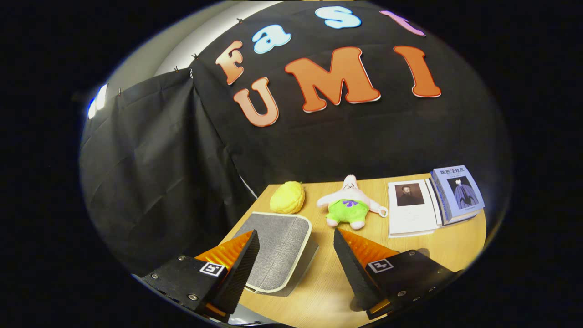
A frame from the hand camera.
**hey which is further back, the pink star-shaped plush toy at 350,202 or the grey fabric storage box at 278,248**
It would be the pink star-shaped plush toy.

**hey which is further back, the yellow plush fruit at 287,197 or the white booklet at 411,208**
It would be the yellow plush fruit.

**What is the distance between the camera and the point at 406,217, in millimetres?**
377 millimetres.

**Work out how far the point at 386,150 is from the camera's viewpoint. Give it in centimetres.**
I'd say 62.3 centimetres.

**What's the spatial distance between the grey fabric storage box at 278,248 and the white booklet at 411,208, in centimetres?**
They're about 46.2 centimetres apart.

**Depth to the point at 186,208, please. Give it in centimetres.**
It's roughly 77.5 centimetres from the lens.

